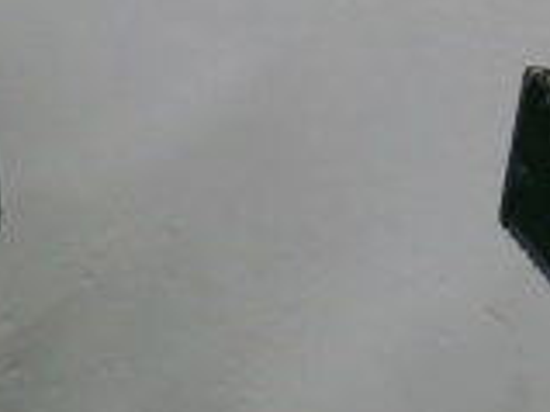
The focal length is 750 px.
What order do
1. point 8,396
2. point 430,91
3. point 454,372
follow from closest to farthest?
point 8,396
point 454,372
point 430,91

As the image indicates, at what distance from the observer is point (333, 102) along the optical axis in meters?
0.183

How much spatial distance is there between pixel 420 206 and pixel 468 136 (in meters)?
0.025

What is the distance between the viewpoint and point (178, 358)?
0.150m

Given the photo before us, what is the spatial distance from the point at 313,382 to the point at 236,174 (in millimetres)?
47

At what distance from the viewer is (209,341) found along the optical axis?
15.3 centimetres

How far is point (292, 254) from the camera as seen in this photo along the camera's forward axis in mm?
165

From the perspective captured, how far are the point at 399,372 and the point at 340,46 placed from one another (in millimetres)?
80

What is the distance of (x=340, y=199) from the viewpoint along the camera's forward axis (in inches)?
6.82

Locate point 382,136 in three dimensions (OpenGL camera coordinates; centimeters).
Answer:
(2.5, 1.7, -18.3)

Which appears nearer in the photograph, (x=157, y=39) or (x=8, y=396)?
(x=8, y=396)

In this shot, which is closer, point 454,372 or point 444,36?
point 454,372

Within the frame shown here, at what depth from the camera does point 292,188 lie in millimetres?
171

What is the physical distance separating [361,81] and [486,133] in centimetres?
3.4

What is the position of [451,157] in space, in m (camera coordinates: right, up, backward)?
(0.042, 0.012, -0.186)

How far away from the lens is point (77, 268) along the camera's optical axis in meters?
0.151

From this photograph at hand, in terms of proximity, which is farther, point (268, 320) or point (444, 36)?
point (444, 36)

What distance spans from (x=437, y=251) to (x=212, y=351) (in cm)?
5.7

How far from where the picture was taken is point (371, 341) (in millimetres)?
162

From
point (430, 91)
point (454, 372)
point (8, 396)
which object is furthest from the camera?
point (430, 91)

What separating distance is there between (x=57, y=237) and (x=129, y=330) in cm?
2.4

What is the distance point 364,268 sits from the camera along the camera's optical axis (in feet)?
0.552

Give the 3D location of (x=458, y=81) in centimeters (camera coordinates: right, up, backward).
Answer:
(4.7, 3.2, -19.6)
